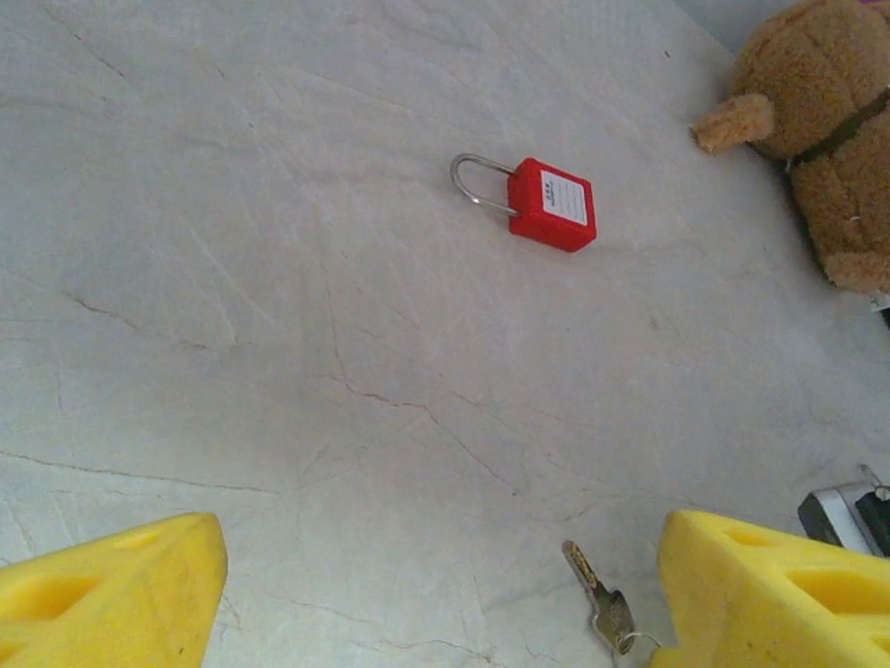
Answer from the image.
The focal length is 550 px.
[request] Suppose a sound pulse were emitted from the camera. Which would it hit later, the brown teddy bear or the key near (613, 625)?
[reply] the brown teddy bear
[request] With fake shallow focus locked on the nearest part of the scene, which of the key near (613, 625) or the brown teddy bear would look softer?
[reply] the brown teddy bear
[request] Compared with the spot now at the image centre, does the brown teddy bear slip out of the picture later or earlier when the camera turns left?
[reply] earlier
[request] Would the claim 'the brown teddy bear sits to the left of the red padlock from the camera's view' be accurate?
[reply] no
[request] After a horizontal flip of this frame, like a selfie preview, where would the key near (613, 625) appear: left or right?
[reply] left
